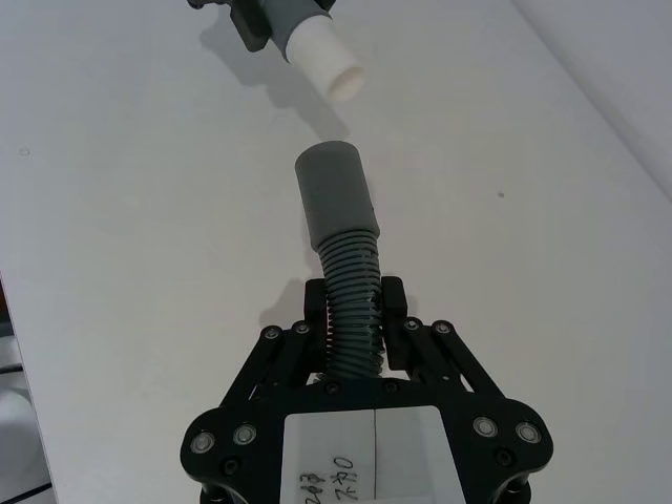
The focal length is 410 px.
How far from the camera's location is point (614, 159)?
0.314m

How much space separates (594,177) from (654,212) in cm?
5.0

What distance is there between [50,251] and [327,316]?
17.1 centimetres

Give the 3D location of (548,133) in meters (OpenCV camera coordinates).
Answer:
(0.161, -0.090, 0.313)

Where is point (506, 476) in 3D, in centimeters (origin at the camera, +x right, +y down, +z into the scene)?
(4.0, 5.3, 9.6)

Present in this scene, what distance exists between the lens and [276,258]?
248mm

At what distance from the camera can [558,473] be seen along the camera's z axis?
0.228 m

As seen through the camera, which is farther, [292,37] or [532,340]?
[532,340]

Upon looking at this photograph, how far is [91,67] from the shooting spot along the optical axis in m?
0.274

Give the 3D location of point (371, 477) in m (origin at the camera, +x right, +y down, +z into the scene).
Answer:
(0.008, 0.053, 0.097)

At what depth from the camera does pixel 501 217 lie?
281 millimetres

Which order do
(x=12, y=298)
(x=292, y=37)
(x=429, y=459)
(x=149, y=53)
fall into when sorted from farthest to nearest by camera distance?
(x=149, y=53) > (x=12, y=298) > (x=292, y=37) > (x=429, y=459)

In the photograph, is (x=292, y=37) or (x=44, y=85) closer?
(x=292, y=37)

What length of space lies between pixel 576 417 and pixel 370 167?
0.199m

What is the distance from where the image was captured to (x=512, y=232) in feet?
0.913

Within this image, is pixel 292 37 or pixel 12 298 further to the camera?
pixel 12 298

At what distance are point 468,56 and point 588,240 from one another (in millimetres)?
171

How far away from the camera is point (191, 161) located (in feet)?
0.856

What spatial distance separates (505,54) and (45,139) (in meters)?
0.342

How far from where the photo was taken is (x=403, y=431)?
0.104m

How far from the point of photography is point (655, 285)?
0.919ft

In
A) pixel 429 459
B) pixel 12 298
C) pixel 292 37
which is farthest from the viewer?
pixel 12 298

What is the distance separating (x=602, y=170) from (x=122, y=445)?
358mm
